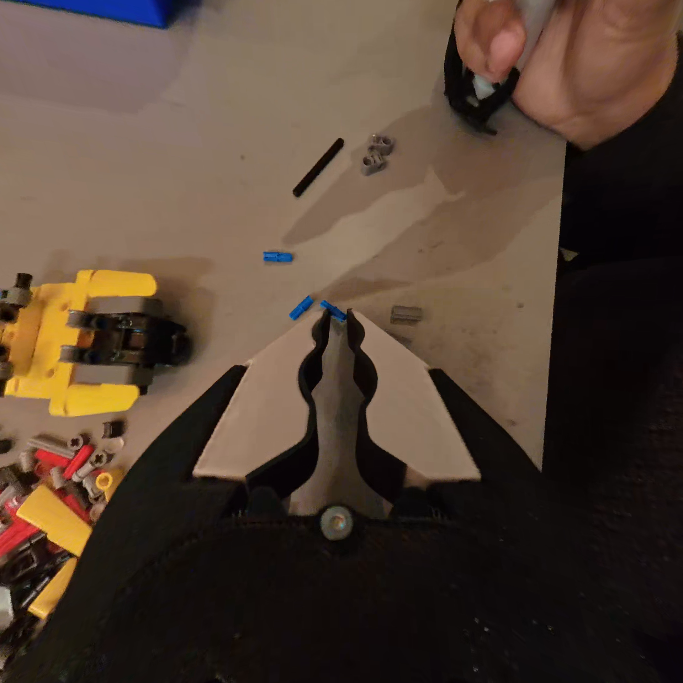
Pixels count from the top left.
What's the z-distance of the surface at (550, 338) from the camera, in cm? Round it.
17

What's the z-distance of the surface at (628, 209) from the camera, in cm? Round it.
19

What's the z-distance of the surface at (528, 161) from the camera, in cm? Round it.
19

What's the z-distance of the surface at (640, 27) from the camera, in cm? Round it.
12

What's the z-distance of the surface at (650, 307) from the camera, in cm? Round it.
16

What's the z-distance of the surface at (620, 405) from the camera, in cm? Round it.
14

